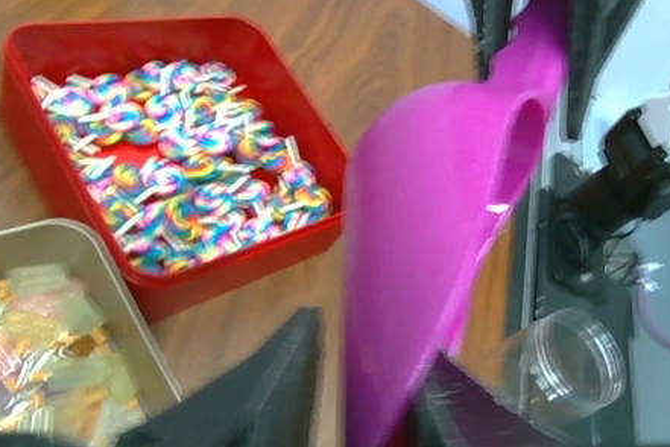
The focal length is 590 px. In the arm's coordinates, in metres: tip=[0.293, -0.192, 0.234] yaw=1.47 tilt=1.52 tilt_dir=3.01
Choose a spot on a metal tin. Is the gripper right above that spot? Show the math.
Metal tin: at (2, 356)
Where the gripper would land: (359, 320)
Offset right in the image: about -0.095 m
Offset up in the image: about 0.057 m (measured parallel to the ground, though from here the point appears below the landing spot)
Image right, in the arm's axes = (cos(yaw), sin(yaw)) = (cos(1.47), sin(1.47)) = (0.101, 0.995)
Image up, in the arm's axes = (-sin(yaw), cos(yaw)) = (-0.995, 0.101)
Move = offset right * image right + offset up * image up = -0.095 * (0.101, 0.995) + 0.057 * (-0.995, 0.101) = (-0.066, -0.089) m
New position = tip + move = (0.293, -0.192) + (-0.066, -0.089) = (0.227, -0.281) m
Distance to move = sqrt((-0.066)^2 + (-0.089)^2) = 0.111 m
Lined up (within 0.02 m)? 0.111 >= 0.02, so no
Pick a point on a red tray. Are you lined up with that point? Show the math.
Red tray: at (176, 157)
Where the gripper would land: (359, 320)
Offset right in the image: about -0.043 m
Offset up in the image: about 0.220 m
Image right, in the arm's axes = (cos(yaw), sin(yaw)) = (cos(1.47), sin(1.47)) = (0.101, 0.995)
Image up, in the arm's axes = (-sin(yaw), cos(yaw)) = (-0.995, 0.101)
Move = offset right * image right + offset up * image up = -0.043 * (0.101, 0.995) + 0.220 * (-0.995, 0.101) = (-0.223, -0.021) m
New position = tip + move = (0.293, -0.192) + (-0.223, -0.021) = (0.070, -0.213) m
Distance to move = sqrt((-0.223)^2 + (-0.021)^2) = 0.224 m
Lined up (within 0.02 m)? 0.224 >= 0.02, so no
